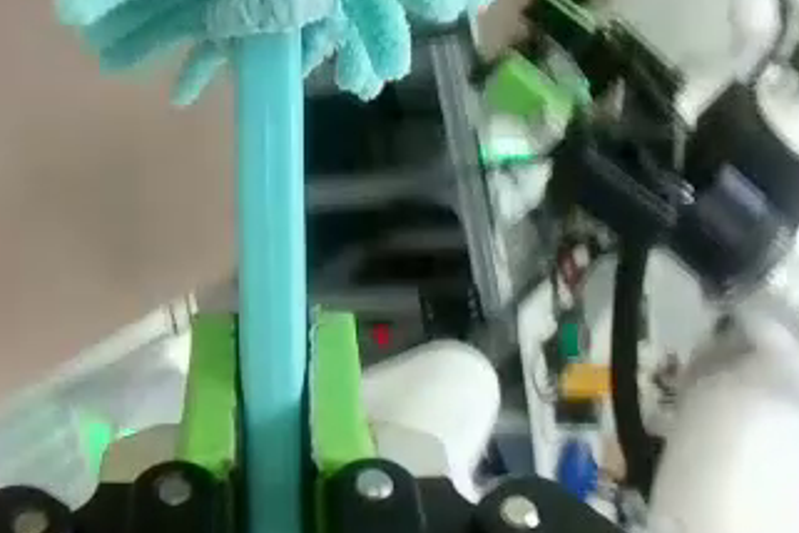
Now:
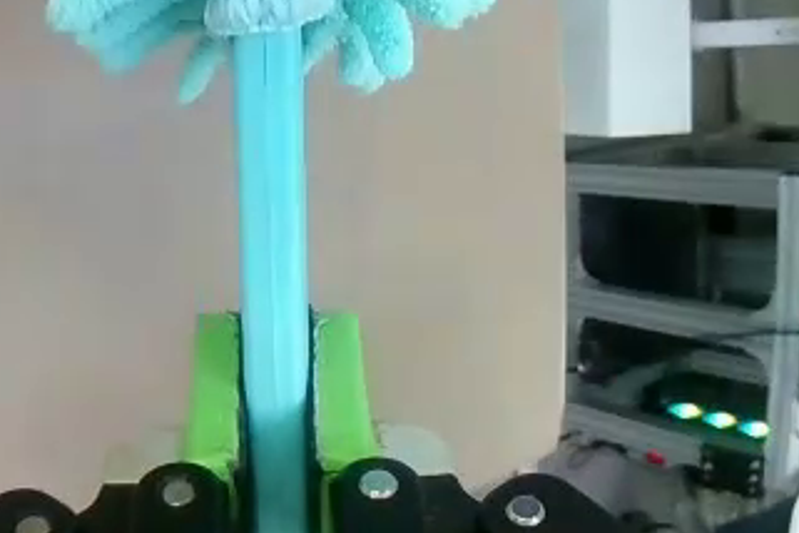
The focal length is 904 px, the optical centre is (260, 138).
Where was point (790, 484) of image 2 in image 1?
[507, 312]
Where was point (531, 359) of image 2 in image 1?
hidden
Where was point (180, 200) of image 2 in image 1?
out of view
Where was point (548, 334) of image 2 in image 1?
hidden
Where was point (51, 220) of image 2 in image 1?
out of view
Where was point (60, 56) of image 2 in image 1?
out of view
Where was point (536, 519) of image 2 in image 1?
on the gripper
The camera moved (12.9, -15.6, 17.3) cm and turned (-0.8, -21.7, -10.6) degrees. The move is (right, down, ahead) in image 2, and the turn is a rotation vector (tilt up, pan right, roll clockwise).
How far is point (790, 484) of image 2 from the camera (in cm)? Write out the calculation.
Same point in image 1: (507, 312)
Lens distortion: too large to triangulate
Estimated depth ~ 143.7 cm
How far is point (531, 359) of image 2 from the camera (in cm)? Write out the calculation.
Same point in image 1: hidden, so can't triangulate
Estimated depth ~ 76.3 cm
